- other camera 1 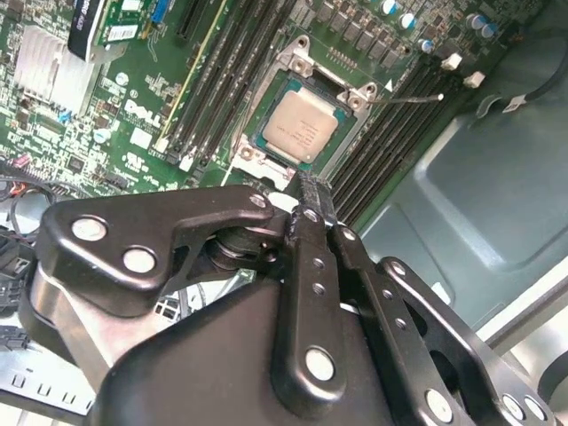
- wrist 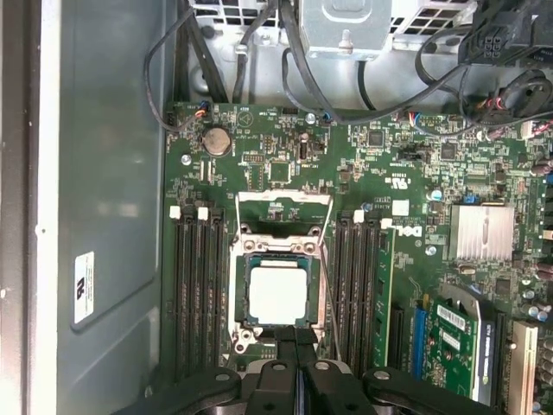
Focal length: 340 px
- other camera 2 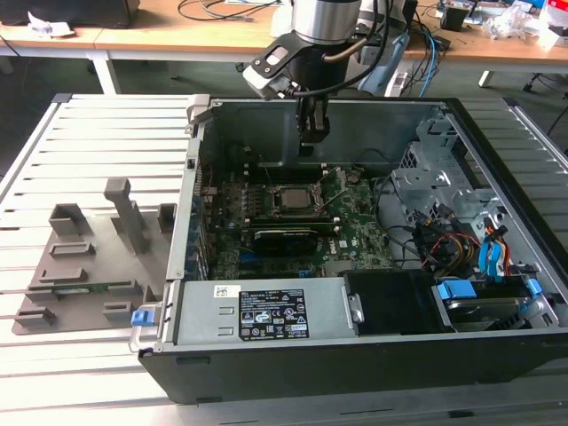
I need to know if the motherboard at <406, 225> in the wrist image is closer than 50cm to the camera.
Yes
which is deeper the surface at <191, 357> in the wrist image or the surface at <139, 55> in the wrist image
surface at <191, 357> in the wrist image
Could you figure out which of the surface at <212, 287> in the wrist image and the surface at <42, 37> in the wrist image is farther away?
surface at <212, 287> in the wrist image
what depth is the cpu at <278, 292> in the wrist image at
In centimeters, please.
26.3
